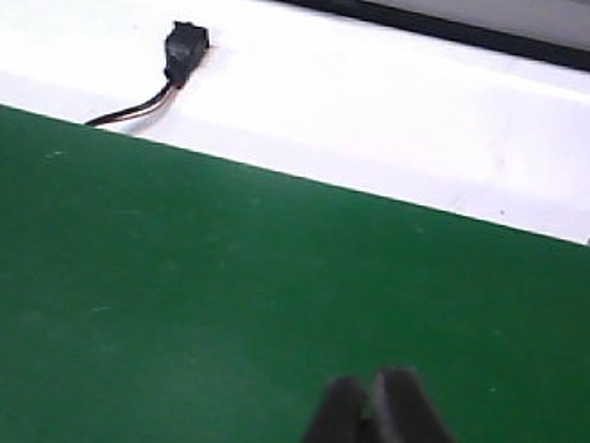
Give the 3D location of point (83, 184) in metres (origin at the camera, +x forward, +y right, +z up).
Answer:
(0.378, -0.088, 0.016)

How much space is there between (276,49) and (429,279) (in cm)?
22.1

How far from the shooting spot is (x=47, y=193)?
0.376 metres

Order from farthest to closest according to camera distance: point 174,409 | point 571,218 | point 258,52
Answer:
point 258,52 > point 571,218 > point 174,409

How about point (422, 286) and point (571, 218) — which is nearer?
point (422, 286)

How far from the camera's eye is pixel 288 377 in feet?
1.075

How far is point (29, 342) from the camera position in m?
0.339

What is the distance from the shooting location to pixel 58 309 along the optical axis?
34.6 centimetres

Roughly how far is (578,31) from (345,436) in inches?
17.59

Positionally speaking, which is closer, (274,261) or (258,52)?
(274,261)

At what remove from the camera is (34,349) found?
0.337 metres

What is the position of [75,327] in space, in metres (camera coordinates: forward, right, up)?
(0.342, -0.082, -0.040)

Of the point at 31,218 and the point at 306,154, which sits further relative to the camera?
the point at 306,154

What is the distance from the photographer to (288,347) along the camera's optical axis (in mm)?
335

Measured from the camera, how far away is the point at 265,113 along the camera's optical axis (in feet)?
1.607

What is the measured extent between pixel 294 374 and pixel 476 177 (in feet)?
0.601

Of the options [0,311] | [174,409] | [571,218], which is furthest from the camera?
[571,218]

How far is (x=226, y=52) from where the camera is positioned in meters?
0.517

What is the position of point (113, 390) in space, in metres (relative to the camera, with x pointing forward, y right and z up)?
(0.327, -0.065, -0.061)

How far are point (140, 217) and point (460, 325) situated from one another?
138 mm

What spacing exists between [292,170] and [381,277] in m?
0.133

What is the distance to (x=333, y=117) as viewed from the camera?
0.487 meters

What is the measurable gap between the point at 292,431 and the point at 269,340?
3.7cm
